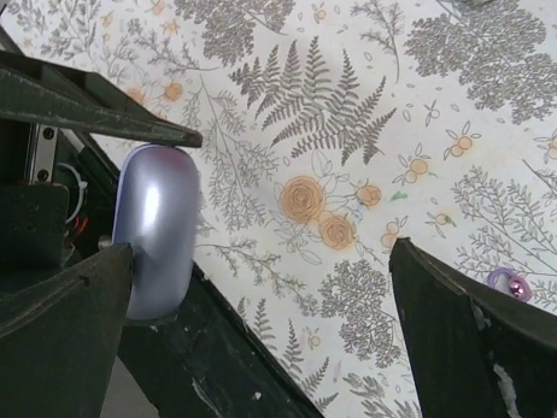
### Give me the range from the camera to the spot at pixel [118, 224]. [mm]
170

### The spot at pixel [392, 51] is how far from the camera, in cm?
37.5

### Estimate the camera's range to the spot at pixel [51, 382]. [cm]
9.3

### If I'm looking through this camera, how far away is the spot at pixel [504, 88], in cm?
34.1

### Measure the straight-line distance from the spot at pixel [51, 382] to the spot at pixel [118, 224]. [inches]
3.3

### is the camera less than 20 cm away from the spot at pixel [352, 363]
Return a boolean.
false

